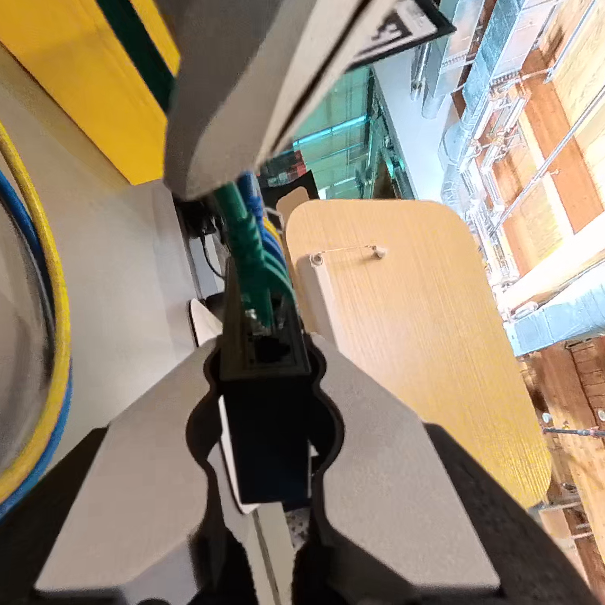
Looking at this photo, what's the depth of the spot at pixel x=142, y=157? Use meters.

0.346 m

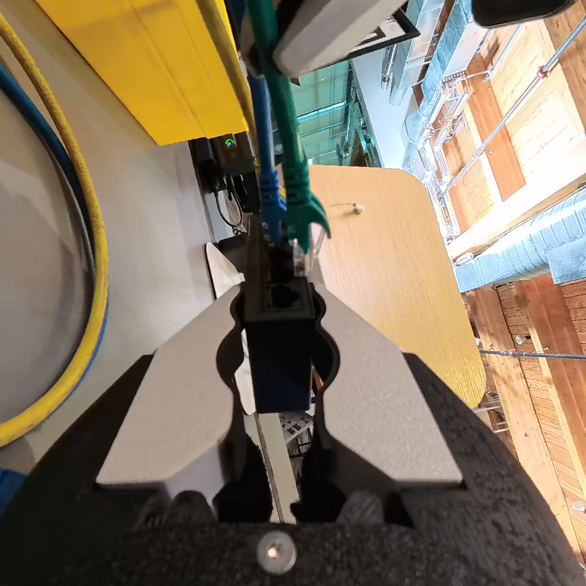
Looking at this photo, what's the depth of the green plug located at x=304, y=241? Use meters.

0.120 m

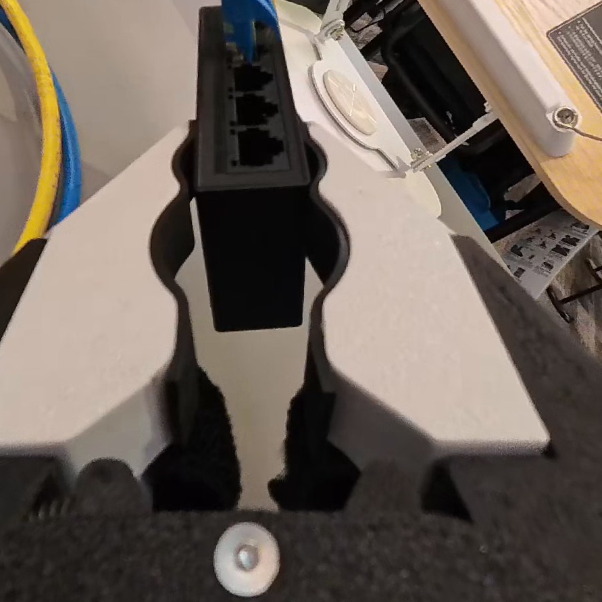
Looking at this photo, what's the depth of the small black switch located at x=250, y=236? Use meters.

0.119 m

